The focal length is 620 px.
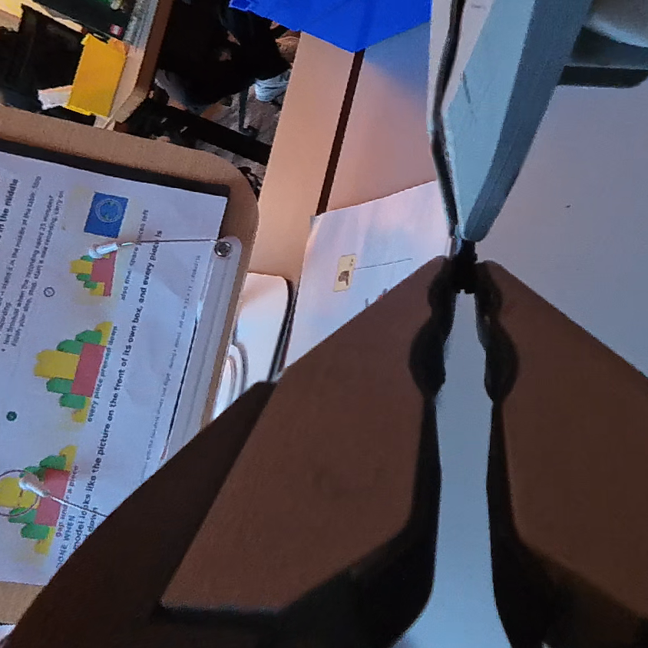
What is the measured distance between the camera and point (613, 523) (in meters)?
0.07

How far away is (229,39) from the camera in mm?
2399

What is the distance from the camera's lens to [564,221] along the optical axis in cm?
27.0

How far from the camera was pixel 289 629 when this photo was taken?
0.216 feet

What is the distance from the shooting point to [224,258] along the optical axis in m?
0.47

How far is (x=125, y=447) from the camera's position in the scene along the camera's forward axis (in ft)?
1.53

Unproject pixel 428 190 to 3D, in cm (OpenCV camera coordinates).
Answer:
(6.9, -8.3, 37.6)

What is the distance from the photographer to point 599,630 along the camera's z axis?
0.06 metres

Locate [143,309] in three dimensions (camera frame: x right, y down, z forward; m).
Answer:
(-0.116, -0.011, 0.482)

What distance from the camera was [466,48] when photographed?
0.381 ft

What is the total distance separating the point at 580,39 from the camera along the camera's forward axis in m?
0.12
